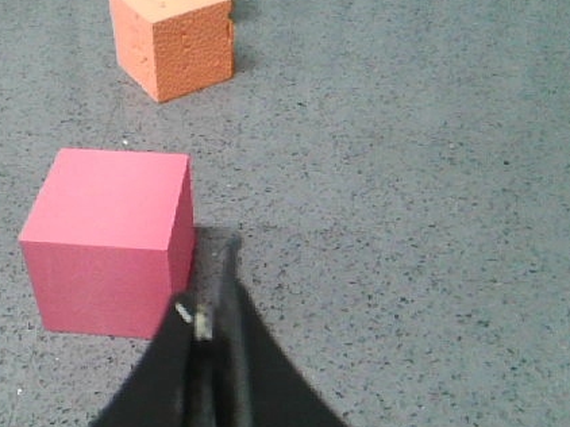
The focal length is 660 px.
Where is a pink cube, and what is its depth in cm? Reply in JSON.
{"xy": [107, 238], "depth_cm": 26.7}
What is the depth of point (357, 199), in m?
0.37
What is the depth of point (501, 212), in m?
0.35
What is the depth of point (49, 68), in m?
0.49
